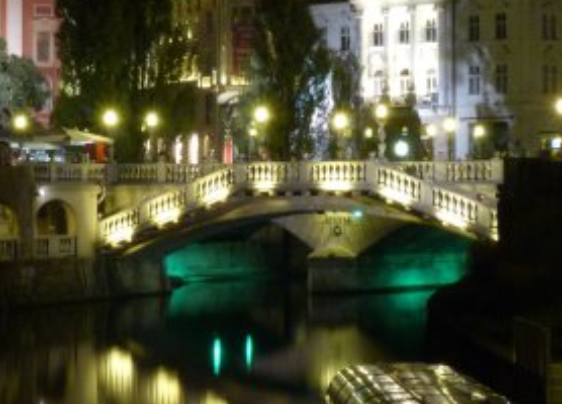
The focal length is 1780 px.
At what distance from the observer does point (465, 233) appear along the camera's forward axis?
56.2m

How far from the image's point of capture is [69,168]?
6516 centimetres

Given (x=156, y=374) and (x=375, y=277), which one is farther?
(x=375, y=277)

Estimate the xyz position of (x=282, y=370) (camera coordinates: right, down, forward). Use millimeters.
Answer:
(18, 4703, 50122)

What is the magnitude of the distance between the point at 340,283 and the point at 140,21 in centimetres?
1292

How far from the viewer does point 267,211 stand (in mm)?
62023

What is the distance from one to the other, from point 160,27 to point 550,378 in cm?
3852

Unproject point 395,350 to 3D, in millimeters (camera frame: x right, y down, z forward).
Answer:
(3269, 4262, 51850)

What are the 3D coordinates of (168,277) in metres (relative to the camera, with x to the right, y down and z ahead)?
(-4.43, 3.00, 70.50)

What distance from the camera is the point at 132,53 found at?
2729 inches

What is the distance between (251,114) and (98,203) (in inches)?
577

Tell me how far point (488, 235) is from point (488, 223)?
16.2 inches

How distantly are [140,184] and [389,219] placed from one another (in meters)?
9.60

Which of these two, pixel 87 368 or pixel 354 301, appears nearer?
pixel 87 368

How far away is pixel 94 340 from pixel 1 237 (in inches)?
380

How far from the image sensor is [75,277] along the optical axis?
63.9 metres

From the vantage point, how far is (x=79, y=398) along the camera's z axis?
4450cm

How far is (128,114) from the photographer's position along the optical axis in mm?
68616

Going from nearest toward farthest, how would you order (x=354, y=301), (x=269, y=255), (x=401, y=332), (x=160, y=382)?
(x=160, y=382)
(x=401, y=332)
(x=354, y=301)
(x=269, y=255)

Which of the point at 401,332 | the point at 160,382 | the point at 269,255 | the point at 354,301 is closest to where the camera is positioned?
the point at 160,382

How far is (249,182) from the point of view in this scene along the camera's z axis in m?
61.2

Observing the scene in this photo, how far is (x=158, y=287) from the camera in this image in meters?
68.0
